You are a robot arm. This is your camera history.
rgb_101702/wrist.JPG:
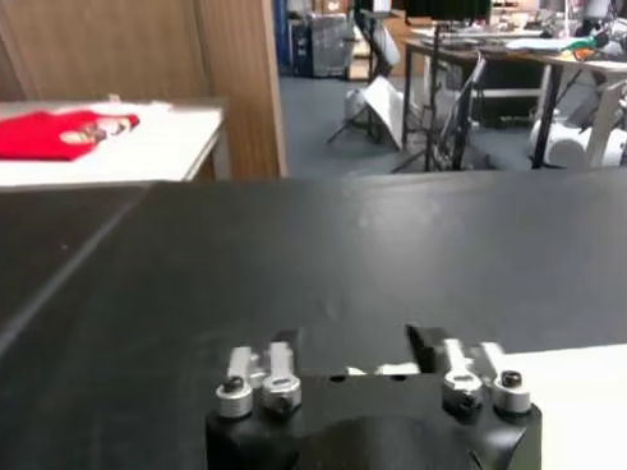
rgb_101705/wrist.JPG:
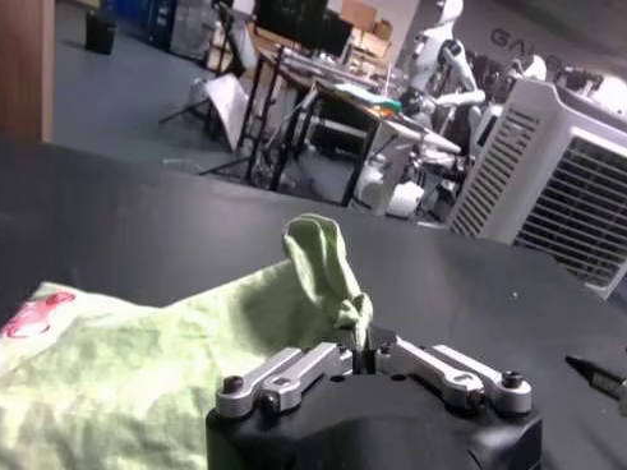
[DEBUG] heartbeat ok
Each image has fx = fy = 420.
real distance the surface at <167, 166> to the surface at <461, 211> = 1794 millimeters.
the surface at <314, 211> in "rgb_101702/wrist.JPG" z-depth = 476 millimeters.
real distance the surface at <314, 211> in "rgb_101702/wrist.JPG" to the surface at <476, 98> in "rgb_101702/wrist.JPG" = 3807 millimeters.
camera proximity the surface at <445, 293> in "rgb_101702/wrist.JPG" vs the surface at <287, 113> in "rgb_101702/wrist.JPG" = The surface at <445, 293> in "rgb_101702/wrist.JPG".
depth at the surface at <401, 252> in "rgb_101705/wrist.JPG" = 638 millimeters.
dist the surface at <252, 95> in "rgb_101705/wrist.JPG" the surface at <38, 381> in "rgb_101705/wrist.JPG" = 3199 millimeters.
